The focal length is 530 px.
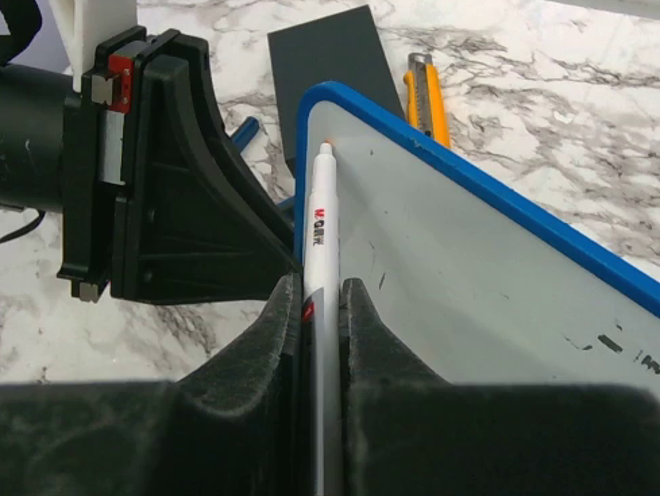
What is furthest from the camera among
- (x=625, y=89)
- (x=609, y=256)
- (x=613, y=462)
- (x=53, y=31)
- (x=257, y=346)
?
(x=53, y=31)

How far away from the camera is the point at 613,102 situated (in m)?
0.396

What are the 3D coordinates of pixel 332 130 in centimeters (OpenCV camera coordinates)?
(0.1, -4.1, 18.5)

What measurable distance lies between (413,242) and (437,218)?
0.67 inches

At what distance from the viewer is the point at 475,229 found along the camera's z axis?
153 mm

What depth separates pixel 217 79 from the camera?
0.515m

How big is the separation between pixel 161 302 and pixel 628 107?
365 mm

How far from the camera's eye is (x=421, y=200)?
6.51 inches

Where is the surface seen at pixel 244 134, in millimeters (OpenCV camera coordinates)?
(-73, -98, 454)

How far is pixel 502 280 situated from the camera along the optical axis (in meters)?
0.153

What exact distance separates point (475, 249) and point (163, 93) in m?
0.119

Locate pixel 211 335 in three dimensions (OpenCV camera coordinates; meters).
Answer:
(-0.084, 0.062, 0.383)

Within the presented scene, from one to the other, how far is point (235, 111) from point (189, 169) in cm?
30.3

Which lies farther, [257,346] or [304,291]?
[304,291]

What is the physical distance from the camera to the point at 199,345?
1.252ft

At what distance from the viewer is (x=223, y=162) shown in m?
0.239

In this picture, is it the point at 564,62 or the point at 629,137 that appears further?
the point at 564,62

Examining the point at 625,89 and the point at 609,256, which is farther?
the point at 625,89

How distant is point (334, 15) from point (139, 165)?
1.153 feet

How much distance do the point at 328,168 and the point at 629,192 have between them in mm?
277

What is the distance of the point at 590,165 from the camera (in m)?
0.375

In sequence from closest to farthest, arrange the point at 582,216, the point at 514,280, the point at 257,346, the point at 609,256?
the point at 257,346 < the point at 609,256 < the point at 514,280 < the point at 582,216

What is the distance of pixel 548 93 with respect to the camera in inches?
16.32
